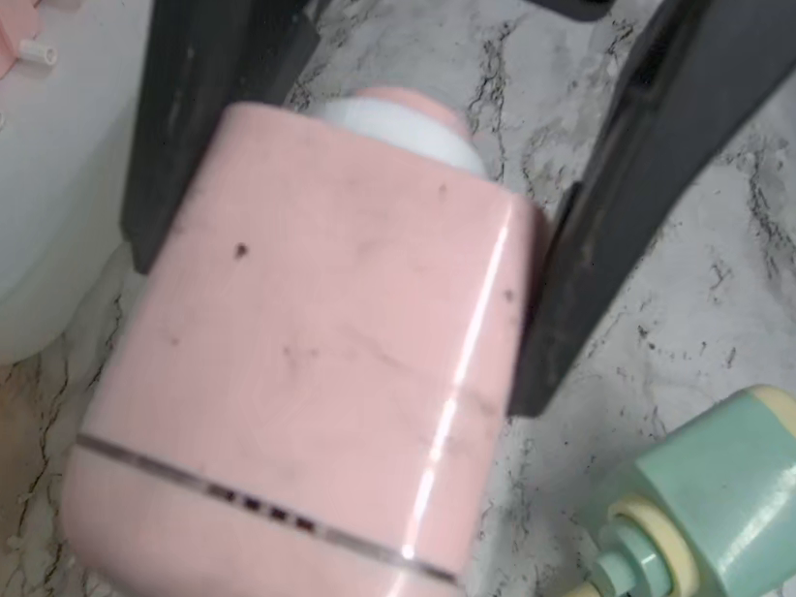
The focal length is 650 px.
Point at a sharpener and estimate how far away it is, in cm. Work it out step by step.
Location: (303, 402)
Edge pixels: (136, 304), (503, 428)
Apparent span = √((503 - 136)² + (428 - 304)²) = 387 px
True span ≈ 5.2 cm
Depth = focal length · true span / apparent span = 650 · 5.2 / 387 = 8.7 cm
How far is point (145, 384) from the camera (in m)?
0.084
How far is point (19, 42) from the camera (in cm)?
39.3
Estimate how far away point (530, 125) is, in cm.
36.5
